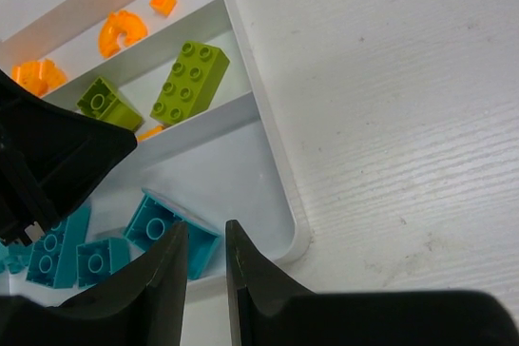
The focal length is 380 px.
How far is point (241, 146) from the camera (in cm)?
26.0
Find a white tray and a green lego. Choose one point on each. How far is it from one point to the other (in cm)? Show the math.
White tray: pixel (219, 163), depth ≈ 26.4 cm
Green lego: pixel (200, 67), depth ≈ 26.0 cm
Offset across the image ≈ 6.7 cm
Depth offset = 26.4 − 26.0 = 0.4 cm
Distance = √(offset across the image² + depth offset²) = √(6.7² + 0.4²) = 6.7 cm
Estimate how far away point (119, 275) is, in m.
0.093
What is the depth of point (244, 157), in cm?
25.7
